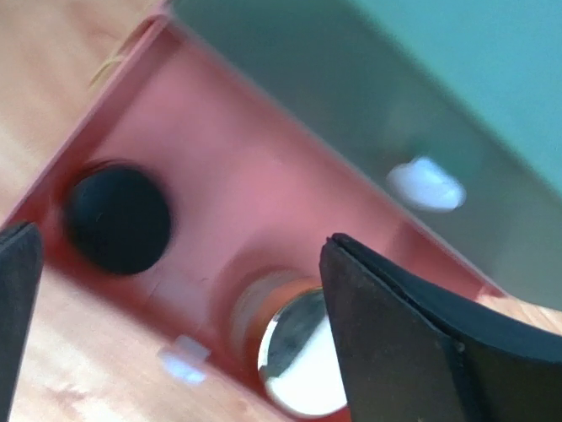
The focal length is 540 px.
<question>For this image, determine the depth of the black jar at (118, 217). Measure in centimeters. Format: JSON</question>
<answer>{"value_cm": 21.7}</answer>
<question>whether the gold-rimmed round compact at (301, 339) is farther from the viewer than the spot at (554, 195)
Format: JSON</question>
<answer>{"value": true}</answer>
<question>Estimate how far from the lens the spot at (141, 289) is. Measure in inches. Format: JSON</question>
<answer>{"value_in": 9.8}</answer>
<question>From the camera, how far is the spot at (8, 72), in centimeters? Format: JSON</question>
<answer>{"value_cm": 27.5}</answer>
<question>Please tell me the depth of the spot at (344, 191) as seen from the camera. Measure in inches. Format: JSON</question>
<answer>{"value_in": 11.5}</answer>
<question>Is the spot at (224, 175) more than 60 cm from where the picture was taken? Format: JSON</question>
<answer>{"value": false}</answer>
